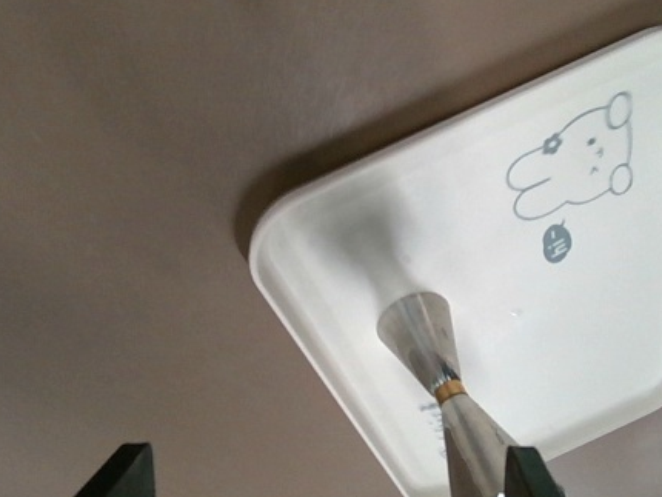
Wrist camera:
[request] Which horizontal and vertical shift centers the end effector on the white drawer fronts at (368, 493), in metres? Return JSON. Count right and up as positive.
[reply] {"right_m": null, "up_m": null}
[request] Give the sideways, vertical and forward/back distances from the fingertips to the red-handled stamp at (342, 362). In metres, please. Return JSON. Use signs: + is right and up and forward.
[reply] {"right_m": null, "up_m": null, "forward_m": null}
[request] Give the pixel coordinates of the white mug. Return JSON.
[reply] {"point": null}
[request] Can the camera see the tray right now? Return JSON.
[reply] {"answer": true}
